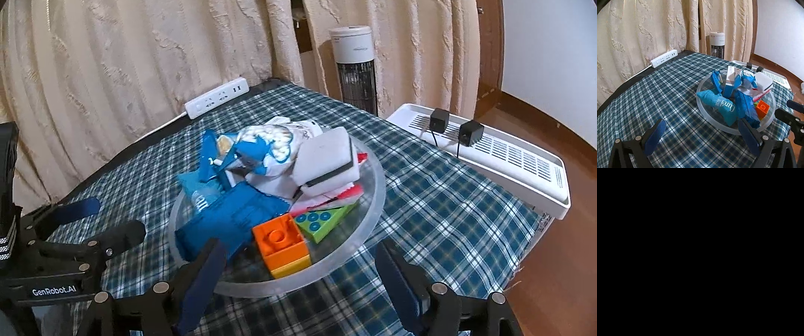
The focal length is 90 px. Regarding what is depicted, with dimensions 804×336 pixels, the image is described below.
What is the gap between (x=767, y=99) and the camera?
216 millimetres

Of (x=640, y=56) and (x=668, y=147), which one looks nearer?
(x=668, y=147)

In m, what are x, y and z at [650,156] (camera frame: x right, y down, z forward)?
(-0.119, 0.161, 0.126)

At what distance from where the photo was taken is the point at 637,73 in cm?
40.3

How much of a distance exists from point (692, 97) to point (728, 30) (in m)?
0.825

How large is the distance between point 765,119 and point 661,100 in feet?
1.009

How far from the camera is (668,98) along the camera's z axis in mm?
262

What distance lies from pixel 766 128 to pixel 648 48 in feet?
2.031

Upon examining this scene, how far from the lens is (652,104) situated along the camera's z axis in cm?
25.0

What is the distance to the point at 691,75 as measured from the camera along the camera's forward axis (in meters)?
0.350

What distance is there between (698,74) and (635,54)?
14.66 inches

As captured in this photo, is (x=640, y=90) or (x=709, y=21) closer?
(x=640, y=90)

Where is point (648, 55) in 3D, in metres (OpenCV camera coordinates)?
(-0.305, -0.175, 0.431)

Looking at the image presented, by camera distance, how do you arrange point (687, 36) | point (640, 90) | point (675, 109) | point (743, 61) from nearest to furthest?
point (675, 109)
point (640, 90)
point (687, 36)
point (743, 61)

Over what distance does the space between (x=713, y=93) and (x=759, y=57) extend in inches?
103.09

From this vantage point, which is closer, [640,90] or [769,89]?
[769,89]

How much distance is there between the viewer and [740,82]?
0.180 metres

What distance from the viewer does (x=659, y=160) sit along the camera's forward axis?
121 millimetres

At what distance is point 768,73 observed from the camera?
55.9 centimetres

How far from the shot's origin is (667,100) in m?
0.257

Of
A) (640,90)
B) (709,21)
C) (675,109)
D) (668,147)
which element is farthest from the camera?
(709,21)

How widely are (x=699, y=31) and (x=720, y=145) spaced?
0.703m

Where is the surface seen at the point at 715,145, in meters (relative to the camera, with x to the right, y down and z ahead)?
(0.031, 0.127, 0.147)
